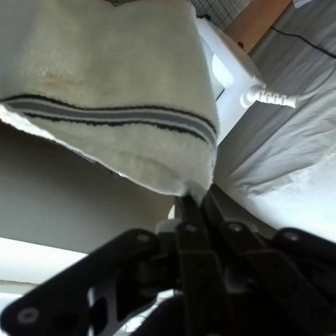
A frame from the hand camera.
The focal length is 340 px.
(1) I'd like to know the distance between the point at (222, 114) and the point at (222, 221). Answer in inches. Round it.
Solution: 10
(2) Camera-wise, the point at (222, 221) or the iron at (232, 78), which is closer?
Solution: point at (222, 221)
(3) Estimate how far the iron at (232, 78) lies from the point at (213, 275) in the physical scene. Answer in inches. Round it.
Solution: 12
(4) distance from camera to the point at (213, 275)? Answer in inches. Round it.
Solution: 4
(5) Depth order question: does the point at (220, 201) come after the point at (198, 263) going away from the camera?
Solution: yep
(6) From where the camera sits, does the point at (69, 282) lie nearer than the point at (223, 76)?
Solution: yep
